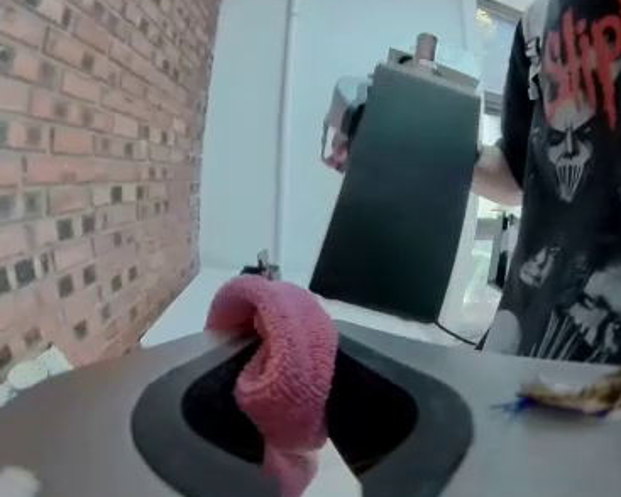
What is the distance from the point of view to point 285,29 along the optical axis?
3.078ft

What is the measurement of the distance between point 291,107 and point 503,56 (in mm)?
1642

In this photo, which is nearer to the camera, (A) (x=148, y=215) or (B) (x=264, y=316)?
(B) (x=264, y=316)

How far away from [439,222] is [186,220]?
111.4cm

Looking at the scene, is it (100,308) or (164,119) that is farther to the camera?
(164,119)

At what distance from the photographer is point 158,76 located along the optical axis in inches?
24.45

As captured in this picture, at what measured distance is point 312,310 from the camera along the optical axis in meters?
0.096

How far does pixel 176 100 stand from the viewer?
30.24 inches

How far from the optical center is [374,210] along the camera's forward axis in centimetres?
11.4

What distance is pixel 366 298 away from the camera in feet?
0.389

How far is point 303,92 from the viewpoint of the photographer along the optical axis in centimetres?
102.5

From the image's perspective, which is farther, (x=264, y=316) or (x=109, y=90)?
(x=109, y=90)

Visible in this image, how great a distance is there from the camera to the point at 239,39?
944 millimetres

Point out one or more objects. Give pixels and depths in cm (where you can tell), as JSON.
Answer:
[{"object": "cloth", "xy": [274, 359]}, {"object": "dispenser", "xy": [400, 191], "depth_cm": 11.2}]

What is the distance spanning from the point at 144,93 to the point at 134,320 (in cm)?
69.6

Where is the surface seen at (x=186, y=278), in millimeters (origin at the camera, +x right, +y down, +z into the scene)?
(-556, 149, 1117)

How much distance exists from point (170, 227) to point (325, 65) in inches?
39.16

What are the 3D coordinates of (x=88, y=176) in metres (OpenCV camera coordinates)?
(-0.513, -0.139, 0.466)
